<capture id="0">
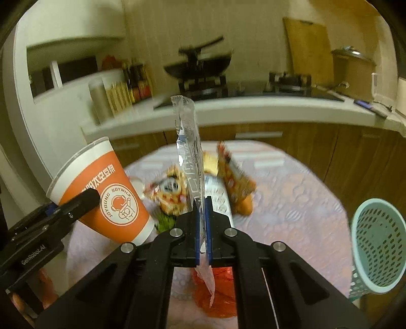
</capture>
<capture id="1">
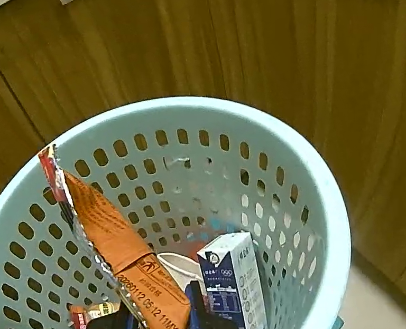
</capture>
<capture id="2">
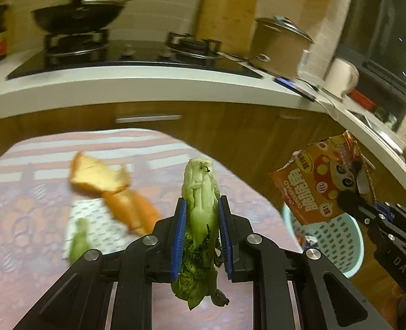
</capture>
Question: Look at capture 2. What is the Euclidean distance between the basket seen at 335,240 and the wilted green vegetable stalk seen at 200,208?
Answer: 55.0 centimeters

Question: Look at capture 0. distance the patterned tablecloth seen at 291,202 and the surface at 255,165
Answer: 12.8 centimeters

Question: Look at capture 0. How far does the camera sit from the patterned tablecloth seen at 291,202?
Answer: 24.5 centimeters

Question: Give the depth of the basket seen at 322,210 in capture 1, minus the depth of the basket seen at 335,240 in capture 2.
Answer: -25.2 centimeters

